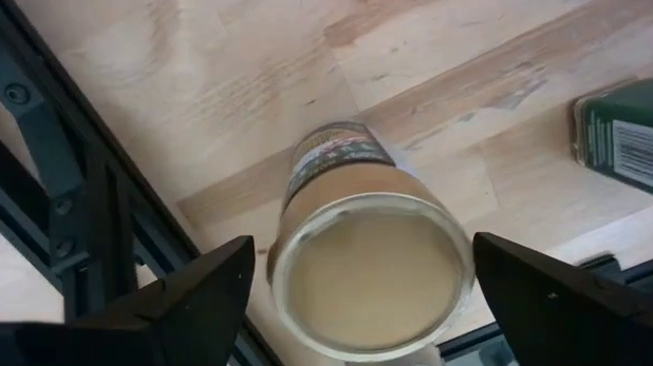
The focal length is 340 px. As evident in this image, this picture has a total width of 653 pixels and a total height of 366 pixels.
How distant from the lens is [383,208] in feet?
0.298

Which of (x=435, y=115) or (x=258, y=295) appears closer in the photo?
(x=435, y=115)

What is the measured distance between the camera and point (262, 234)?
222 millimetres

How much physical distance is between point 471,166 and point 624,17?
109 mm

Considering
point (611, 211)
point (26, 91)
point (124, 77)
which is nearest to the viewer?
point (26, 91)

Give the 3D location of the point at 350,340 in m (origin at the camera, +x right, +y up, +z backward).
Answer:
(0.007, -0.048, -0.104)

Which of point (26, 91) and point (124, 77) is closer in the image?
point (26, 91)

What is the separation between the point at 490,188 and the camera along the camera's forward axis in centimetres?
21.5

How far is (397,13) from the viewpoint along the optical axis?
17.6 cm

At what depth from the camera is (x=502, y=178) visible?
212 millimetres

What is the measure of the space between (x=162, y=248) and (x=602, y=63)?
0.274 meters

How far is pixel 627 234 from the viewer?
23.2 cm

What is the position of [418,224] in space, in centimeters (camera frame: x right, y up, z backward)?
(2.5, -1.1, -9.3)

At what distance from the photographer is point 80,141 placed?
0.562 ft

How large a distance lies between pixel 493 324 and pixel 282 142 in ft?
0.688

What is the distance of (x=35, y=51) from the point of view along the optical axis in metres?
0.169

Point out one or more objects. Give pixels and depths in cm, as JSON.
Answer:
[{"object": "jar", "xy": [365, 254], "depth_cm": 9.5}]

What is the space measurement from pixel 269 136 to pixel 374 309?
12.6 cm
